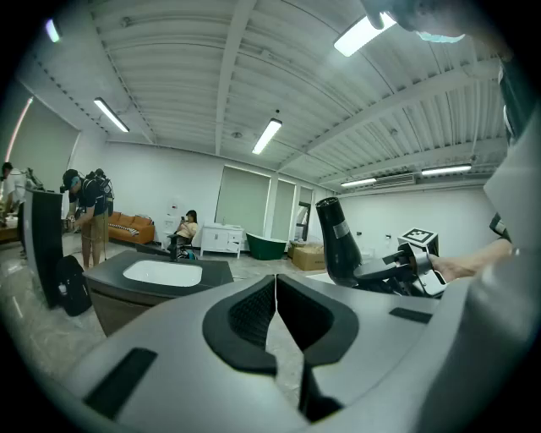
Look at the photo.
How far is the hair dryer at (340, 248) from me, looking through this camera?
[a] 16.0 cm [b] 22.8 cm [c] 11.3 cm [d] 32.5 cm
[b] 22.8 cm
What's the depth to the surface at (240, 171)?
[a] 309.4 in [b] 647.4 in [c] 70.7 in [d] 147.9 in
[d] 147.9 in
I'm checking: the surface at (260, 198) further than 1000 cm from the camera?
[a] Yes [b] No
[b] No
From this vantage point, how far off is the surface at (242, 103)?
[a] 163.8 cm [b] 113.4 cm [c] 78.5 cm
[a] 163.8 cm
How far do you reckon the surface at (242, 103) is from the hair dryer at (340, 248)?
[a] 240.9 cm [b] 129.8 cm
[a] 240.9 cm
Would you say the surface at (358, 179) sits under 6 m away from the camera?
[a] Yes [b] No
[a] Yes
